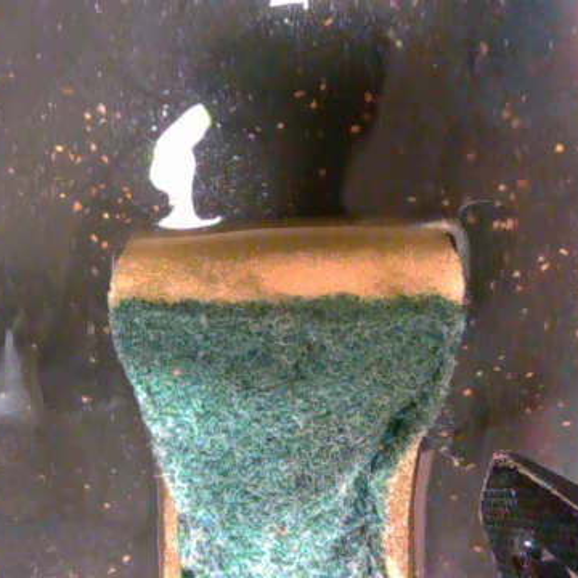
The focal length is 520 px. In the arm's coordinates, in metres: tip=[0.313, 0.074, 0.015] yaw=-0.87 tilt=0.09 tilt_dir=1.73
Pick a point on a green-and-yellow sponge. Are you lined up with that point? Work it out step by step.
Green-and-yellow sponge: at (283, 370)
Going straight down, the gripper lands at: (230, 478)
Offset right in the picture ≈ 0.008 m
Offset up in the picture ≈ 0.027 m
Picture right, in the arm's axes = (cos(yaw), sin(yaw)) = (cos(-0.87), sin(-0.87)) = (0.645, -0.764)
Picture up, in the arm's axes = (-sin(yaw), cos(yaw)) = (0.764, 0.645)
Move = offset right * picture right + offset up * picture up = 0.008 * (0.645, -0.764) + 0.027 * (0.764, 0.645) = (0.026, 0.011) m
Goal = tip + move = (0.313, 0.074) + (0.026, 0.011) = (0.339, 0.085) m
Distance to move = sqrt(0.026^2 + 0.011^2) = 0.028 m
Lined up (within 0.02 m)? 0.028 >= 0.02, so no
